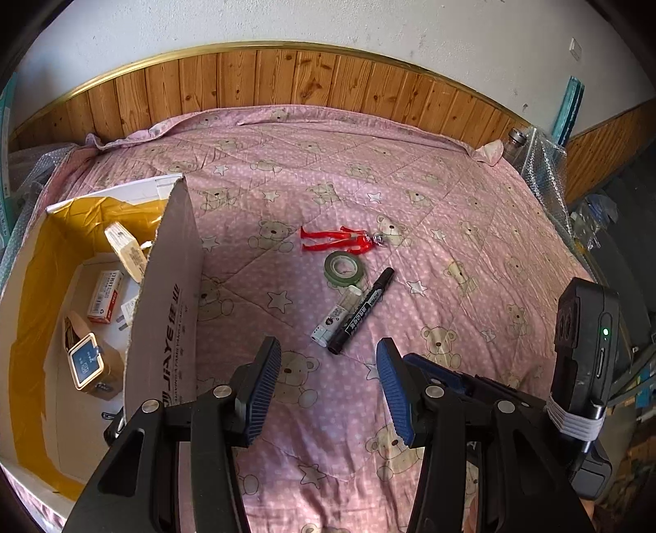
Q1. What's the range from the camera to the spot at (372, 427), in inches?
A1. Estimated at 8.3 inches.

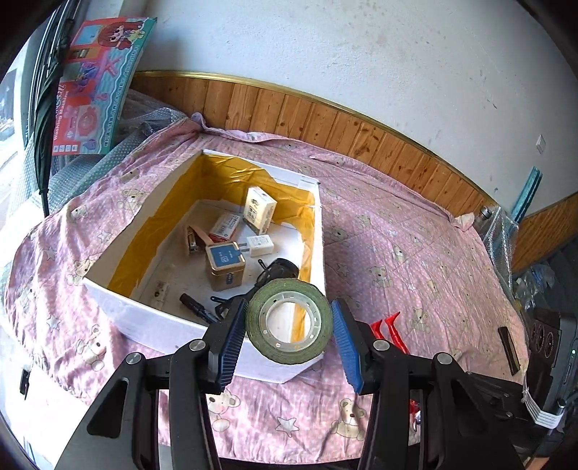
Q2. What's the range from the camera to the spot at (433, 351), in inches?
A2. Estimated at 12.8 inches.

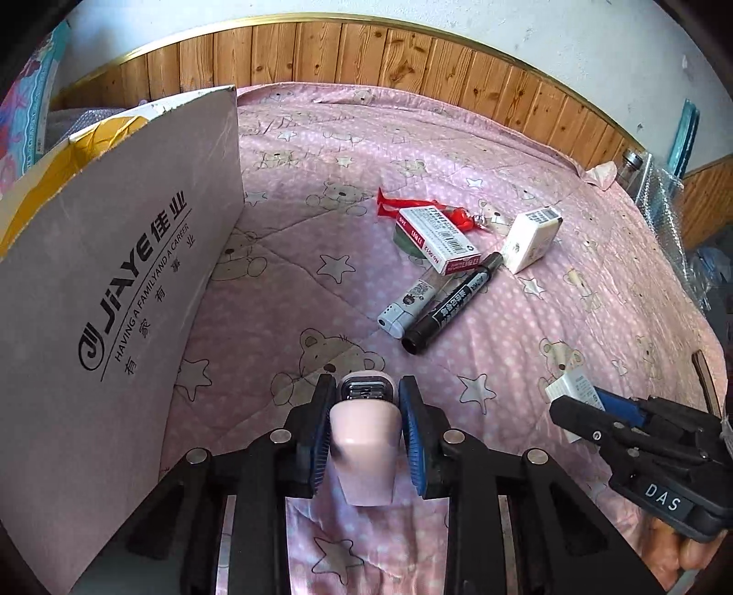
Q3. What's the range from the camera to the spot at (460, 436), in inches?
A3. Estimated at 3.0 inches.

